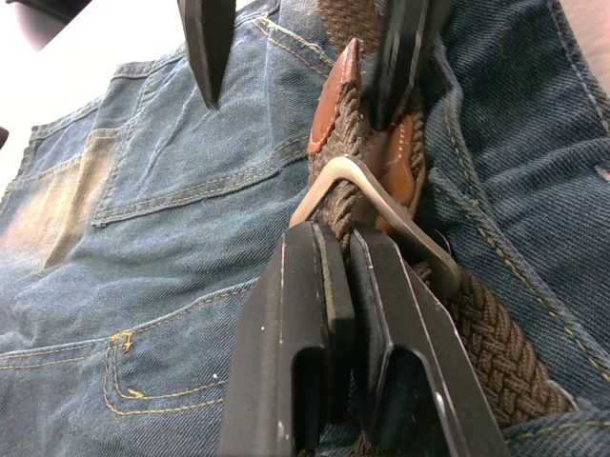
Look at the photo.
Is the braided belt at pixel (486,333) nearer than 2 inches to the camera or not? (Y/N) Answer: N
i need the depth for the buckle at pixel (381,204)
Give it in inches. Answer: About 3.6 inches from the camera.
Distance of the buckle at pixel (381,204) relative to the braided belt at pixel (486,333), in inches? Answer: 1.5 inches
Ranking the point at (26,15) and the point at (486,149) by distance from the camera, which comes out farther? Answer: It's the point at (26,15).
